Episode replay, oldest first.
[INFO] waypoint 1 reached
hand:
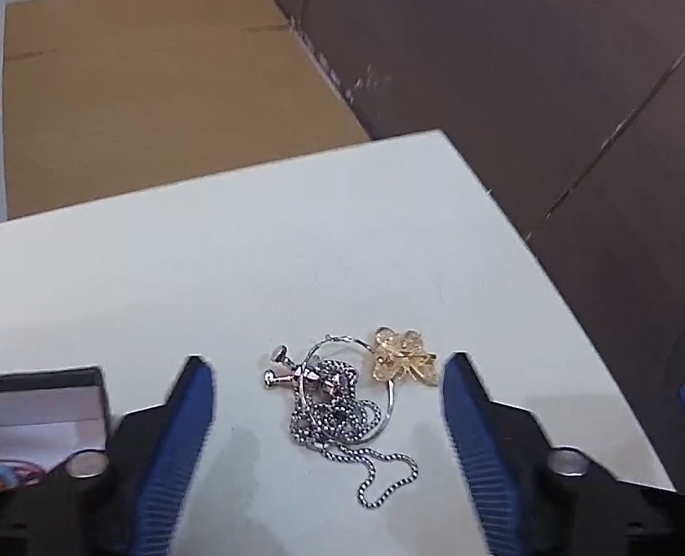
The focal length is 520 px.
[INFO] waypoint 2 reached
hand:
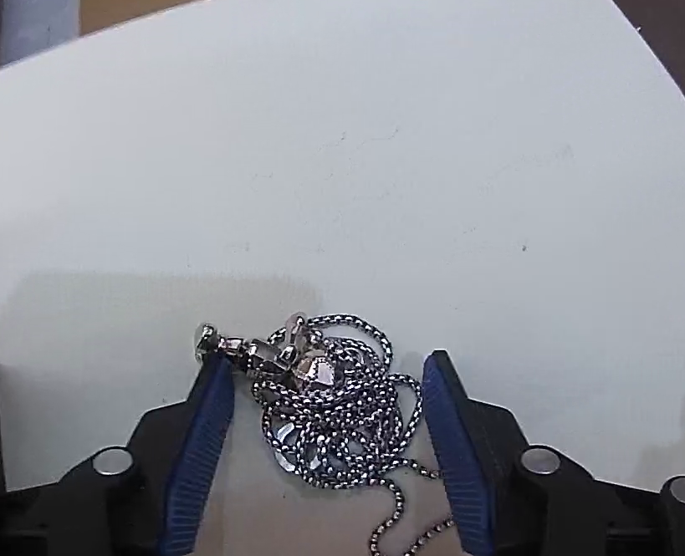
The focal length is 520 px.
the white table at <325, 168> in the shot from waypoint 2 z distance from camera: 0.148 meters
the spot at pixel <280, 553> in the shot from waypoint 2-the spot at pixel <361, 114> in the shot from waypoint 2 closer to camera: the spot at pixel <280, 553> in the shot from waypoint 2
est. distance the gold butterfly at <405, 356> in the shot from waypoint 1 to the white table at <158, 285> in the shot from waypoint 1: 0.125 meters
